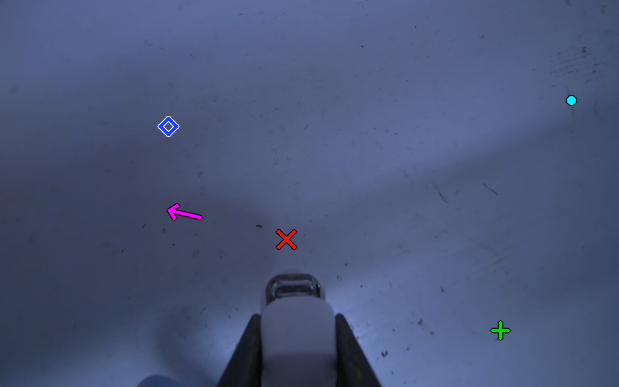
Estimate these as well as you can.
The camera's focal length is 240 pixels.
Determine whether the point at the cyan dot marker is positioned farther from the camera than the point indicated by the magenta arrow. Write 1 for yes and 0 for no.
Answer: 1
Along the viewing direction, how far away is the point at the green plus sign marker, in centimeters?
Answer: 16.9 centimetres.
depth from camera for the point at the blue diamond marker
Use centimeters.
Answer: 15.6 centimetres.
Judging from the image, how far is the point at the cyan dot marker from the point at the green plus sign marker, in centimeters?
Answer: 16.9 centimetres.
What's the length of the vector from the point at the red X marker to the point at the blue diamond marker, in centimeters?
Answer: 10.7 centimetres.
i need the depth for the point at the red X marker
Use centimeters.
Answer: 15.8 centimetres.
